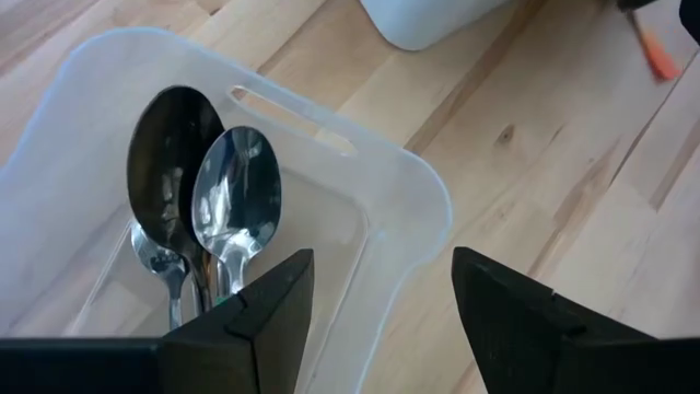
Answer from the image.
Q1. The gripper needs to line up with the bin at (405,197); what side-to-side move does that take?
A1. 2.1 cm to the right.

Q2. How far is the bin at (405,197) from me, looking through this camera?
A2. About 21.5 cm.

